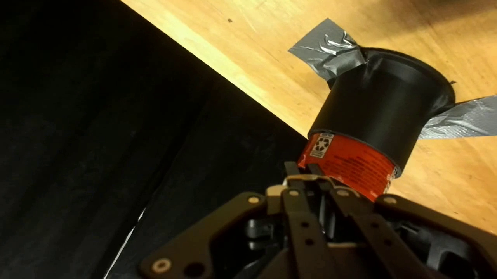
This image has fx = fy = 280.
**Question:** how long is the thing, the red label at <349, 164>
Answer in cm. Write numbers in words.
**Answer:** Six centimetres.

**Question:** What is the distance between the camera and the black holder at <376, 100>, in cm? Write numbers in words.
**Answer:** Twenty-one centimetres.

**Question:** need width of the red label at <349, 164>
Answer in cm. Write numbers in words.
**Answer:** Three centimetres.

